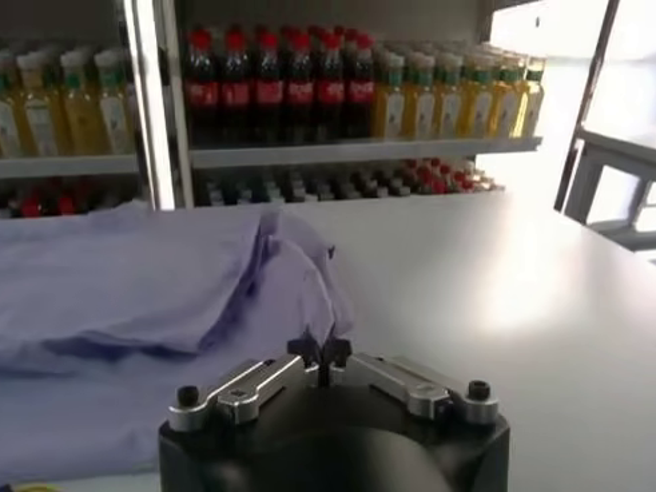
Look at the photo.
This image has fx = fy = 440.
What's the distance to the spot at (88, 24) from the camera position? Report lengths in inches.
About 43.6 inches
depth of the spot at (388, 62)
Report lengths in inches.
About 39.7 inches
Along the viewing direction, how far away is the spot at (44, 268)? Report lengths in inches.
About 14.6 inches
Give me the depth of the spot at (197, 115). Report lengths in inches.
About 37.4 inches
